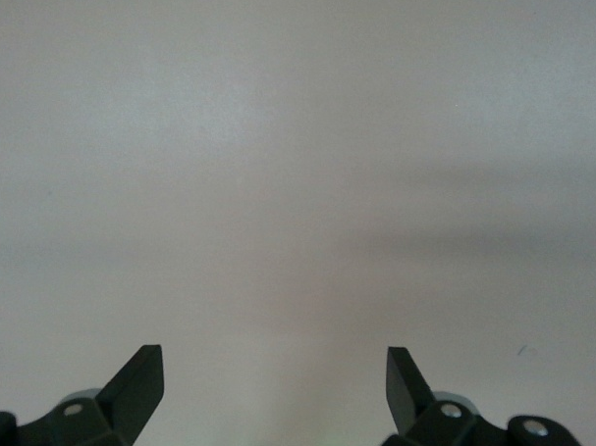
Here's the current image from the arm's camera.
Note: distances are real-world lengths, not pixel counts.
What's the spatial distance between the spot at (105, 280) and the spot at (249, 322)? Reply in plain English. The distance of the spot at (105, 280) from the spot at (249, 322) is about 9.4 inches.
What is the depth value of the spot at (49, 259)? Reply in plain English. The spot at (49, 259) appears at a camera distance of 23.5 inches.
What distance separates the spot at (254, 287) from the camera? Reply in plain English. The range from the camera to the spot at (254, 287) is 23.3 inches.
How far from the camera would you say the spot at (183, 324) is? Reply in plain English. The spot at (183, 324) is at a depth of 24.2 inches.
